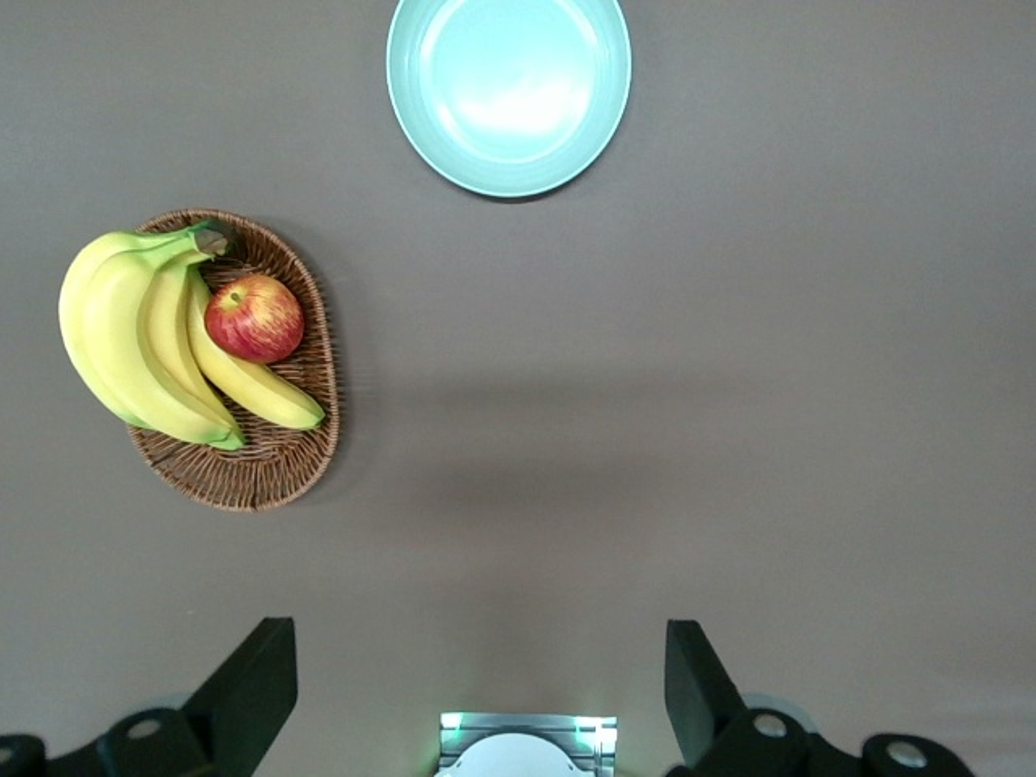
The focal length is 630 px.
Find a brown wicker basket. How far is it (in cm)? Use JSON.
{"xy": [279, 465], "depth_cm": 60.6}
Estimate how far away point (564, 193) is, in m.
0.55
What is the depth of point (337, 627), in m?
0.67
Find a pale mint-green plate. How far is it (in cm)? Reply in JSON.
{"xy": [509, 89], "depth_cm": 52.2}
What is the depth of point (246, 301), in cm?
51.5
